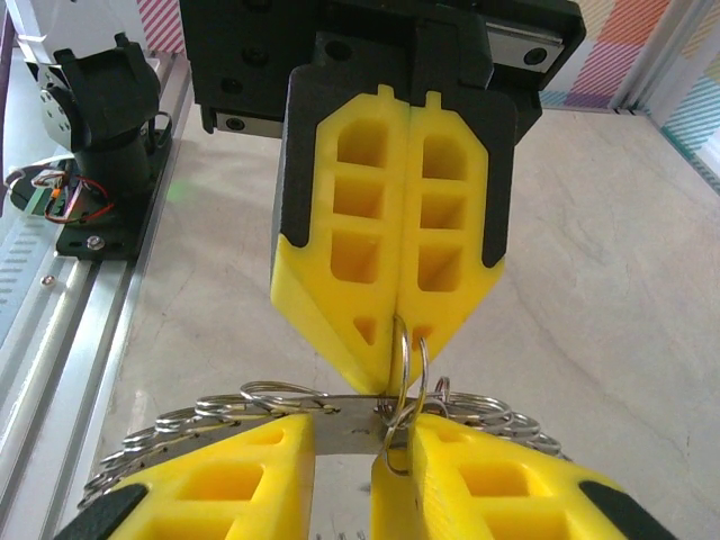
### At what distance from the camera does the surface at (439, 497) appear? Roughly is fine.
about 65 millimetres

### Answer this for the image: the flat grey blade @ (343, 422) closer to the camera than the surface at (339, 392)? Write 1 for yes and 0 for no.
1

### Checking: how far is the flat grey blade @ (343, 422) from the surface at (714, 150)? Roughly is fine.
about 782 millimetres

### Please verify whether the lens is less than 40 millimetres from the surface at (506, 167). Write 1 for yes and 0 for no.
0

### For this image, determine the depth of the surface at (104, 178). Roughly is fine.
about 413 millimetres

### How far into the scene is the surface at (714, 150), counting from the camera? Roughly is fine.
about 639 millimetres

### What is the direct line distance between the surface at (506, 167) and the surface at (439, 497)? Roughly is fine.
about 72 millimetres

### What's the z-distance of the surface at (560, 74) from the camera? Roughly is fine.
about 746 millimetres

